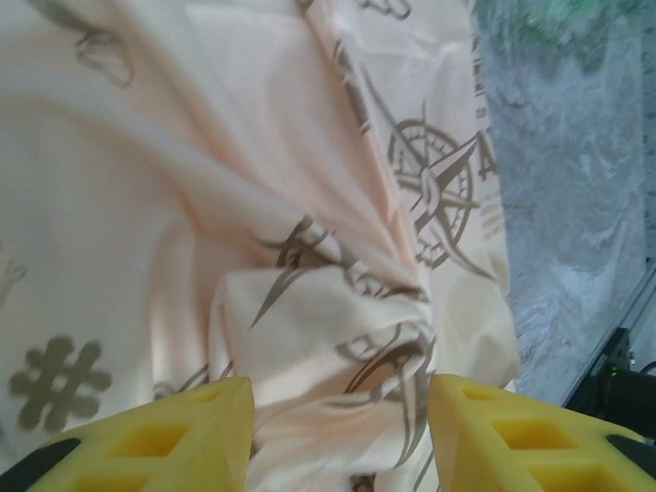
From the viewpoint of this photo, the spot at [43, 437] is 9 cm away.
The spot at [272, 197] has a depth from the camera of 12 cm.
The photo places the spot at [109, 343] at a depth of 10 cm.
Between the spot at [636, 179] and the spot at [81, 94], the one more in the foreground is the spot at [81, 94].
